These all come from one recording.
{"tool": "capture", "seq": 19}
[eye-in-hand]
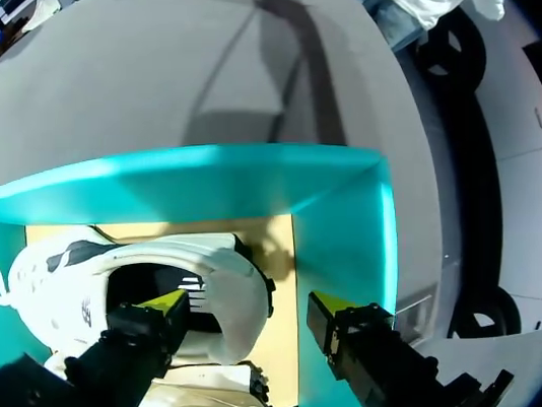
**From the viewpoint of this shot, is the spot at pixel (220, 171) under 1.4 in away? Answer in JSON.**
{"answer": false}

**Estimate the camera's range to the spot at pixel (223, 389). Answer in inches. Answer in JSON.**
{"answer_in": 5.7}

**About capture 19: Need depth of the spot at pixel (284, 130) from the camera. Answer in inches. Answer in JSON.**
{"answer_in": 9.3}

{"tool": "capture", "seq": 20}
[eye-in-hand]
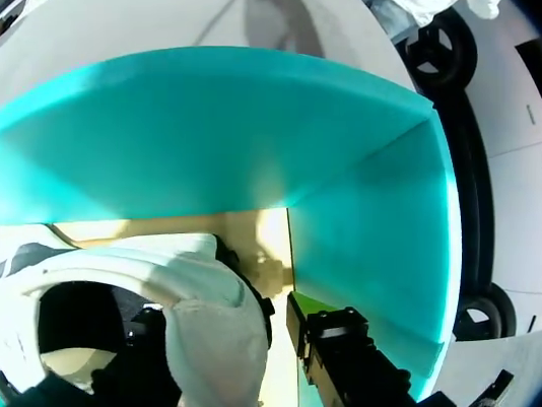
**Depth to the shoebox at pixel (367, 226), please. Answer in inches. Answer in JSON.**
{"answer_in": 3.3}

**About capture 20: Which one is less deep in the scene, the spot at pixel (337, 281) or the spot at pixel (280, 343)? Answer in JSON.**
{"answer": "spot at pixel (337, 281)"}

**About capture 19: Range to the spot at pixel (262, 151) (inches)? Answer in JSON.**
{"answer_in": 3.1}

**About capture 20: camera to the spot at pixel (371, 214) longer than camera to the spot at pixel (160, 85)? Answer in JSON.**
{"answer": true}

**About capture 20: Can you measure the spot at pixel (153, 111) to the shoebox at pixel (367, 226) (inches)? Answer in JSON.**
{"answer_in": 3.4}

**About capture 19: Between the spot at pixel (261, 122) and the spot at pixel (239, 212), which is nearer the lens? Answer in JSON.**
{"answer": "spot at pixel (239, 212)"}

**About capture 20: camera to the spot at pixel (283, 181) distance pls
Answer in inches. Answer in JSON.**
{"answer_in": 4.0}

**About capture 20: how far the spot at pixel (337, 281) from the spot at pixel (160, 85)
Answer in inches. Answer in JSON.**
{"answer_in": 4.5}

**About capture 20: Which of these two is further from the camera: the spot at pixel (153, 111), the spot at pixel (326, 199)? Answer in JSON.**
{"answer": "spot at pixel (326, 199)"}

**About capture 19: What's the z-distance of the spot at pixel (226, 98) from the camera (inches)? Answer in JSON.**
{"answer_in": 9.0}

